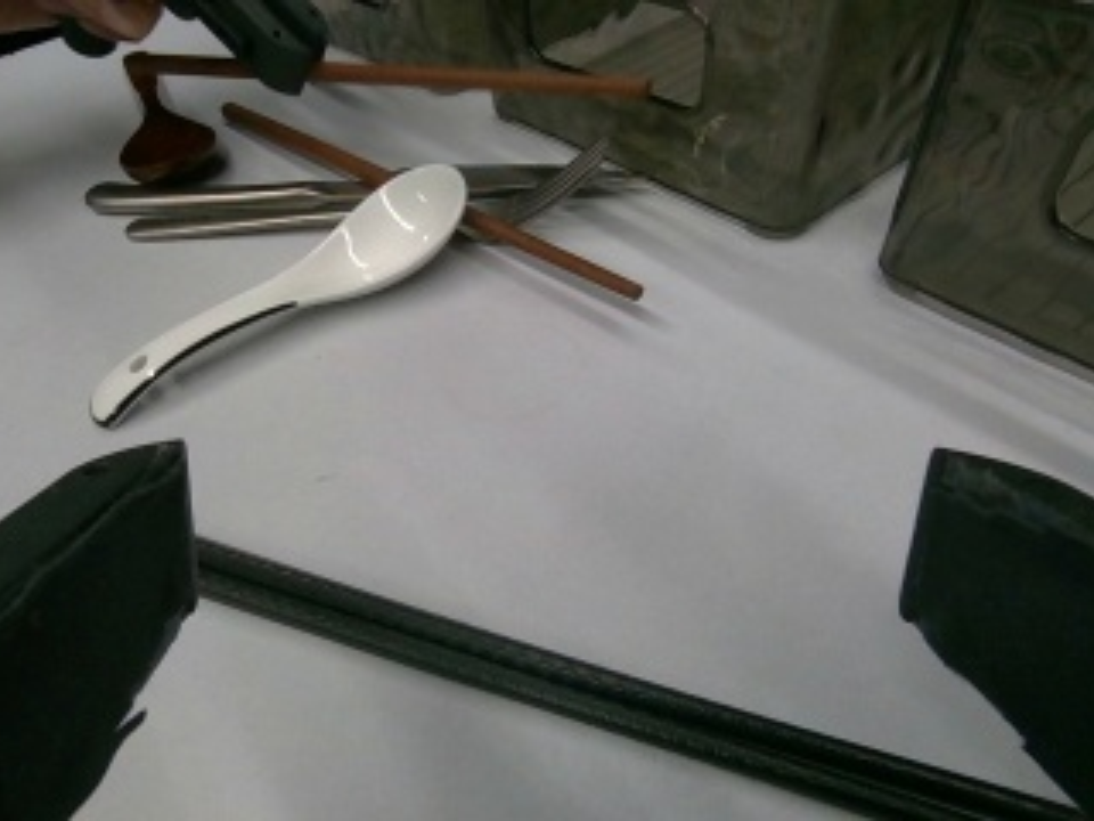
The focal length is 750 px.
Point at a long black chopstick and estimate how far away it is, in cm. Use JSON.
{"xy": [880, 785], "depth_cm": 12.4}
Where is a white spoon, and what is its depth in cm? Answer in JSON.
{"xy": [388, 237], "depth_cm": 23.6}
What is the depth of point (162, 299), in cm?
26.1
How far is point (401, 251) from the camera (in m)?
0.232
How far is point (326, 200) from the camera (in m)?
0.281
